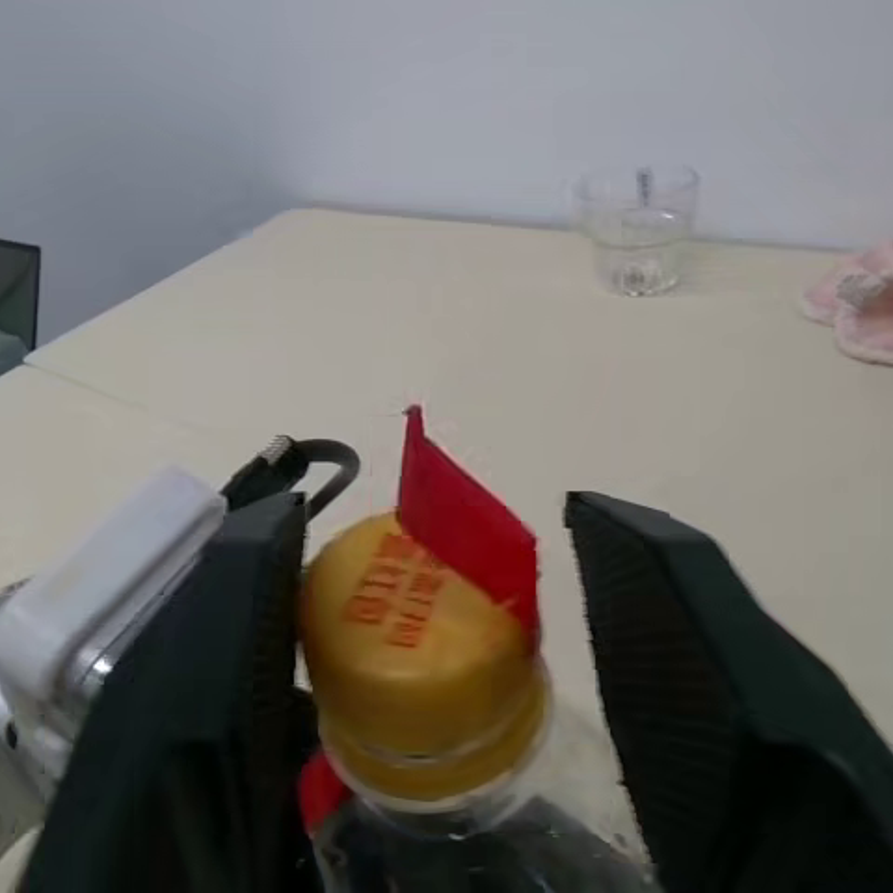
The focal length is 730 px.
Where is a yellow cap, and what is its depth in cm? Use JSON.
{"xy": [428, 678], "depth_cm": 8.0}
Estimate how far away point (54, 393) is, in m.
0.649
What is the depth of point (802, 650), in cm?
6.7
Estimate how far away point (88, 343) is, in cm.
72.8
